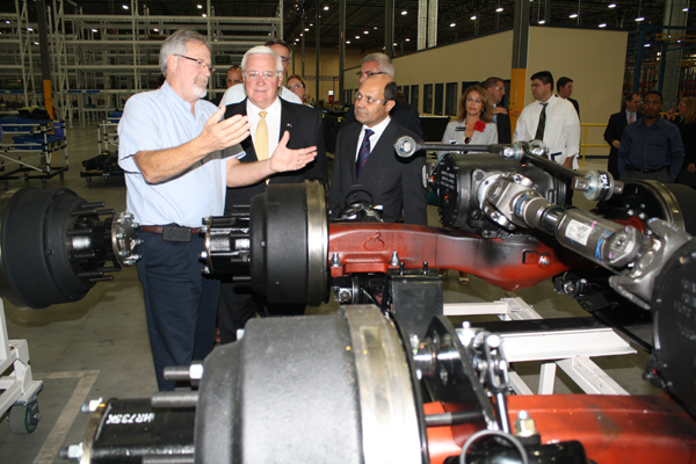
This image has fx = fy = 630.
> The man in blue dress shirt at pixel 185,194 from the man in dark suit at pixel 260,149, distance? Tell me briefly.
Looks like 63 centimeters.
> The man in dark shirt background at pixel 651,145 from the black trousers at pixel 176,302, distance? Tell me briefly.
Looks like 410 centimeters.
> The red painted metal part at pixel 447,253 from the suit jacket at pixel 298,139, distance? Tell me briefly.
Looks like 106 centimeters.
